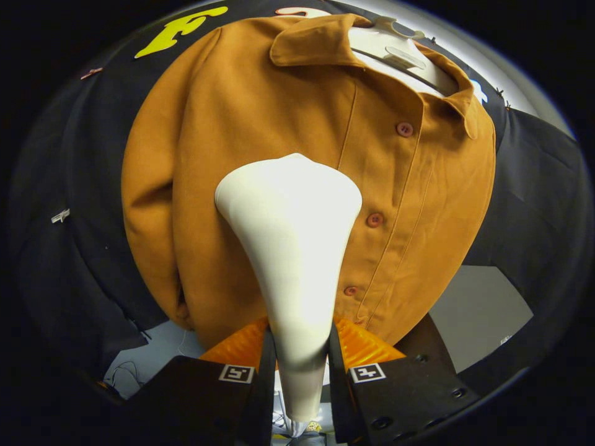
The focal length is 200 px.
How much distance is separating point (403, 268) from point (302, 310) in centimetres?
16.2

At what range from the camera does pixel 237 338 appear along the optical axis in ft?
0.323

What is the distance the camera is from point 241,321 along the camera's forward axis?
19.8cm

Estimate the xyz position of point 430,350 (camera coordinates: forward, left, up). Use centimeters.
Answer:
(20.7, -21.4, -23.4)

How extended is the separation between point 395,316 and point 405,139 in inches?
10.40

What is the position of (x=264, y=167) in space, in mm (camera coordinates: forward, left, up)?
(131, 22, 43)

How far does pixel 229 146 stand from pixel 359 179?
0.106 meters

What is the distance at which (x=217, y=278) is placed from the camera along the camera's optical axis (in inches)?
6.72

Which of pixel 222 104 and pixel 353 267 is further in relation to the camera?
pixel 353 267

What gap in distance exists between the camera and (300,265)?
109 mm

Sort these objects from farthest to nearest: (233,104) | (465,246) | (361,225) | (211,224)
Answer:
(465,246)
(361,225)
(211,224)
(233,104)

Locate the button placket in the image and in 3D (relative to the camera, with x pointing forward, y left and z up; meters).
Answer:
(392,186), at (0.165, -0.084, 0.039)

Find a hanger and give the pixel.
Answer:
(398, 52)

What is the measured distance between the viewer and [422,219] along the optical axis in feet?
0.609

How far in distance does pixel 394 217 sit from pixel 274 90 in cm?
16.4

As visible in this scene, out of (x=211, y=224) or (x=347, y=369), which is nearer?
(x=347, y=369)

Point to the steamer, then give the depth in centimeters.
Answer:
(292, 248), 11.1 centimeters

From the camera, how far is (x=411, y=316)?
239 mm

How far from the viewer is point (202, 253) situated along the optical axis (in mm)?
157

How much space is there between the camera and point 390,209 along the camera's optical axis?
17.4 centimetres

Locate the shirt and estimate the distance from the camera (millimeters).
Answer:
(249, 155), 136 millimeters
